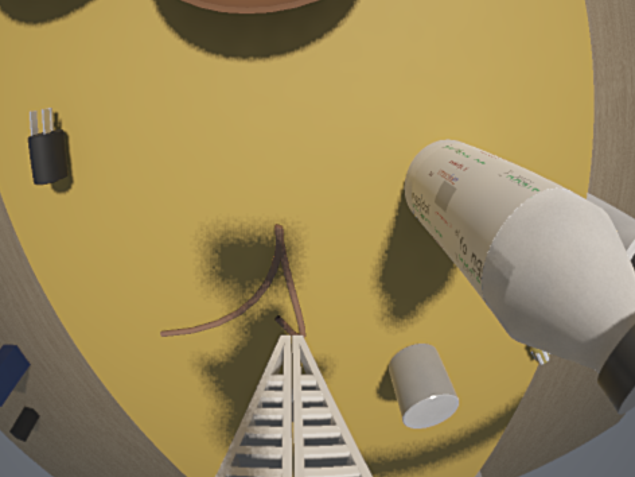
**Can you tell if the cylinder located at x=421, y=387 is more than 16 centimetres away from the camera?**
yes

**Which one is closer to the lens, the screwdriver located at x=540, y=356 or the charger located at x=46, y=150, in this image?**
The charger is the nearer one.

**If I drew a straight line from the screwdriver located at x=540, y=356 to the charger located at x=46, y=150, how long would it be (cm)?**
I get 46.5 centimetres.

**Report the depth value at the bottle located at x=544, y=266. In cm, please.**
The bottle located at x=544, y=266 sits about 8.3 centimetres away.

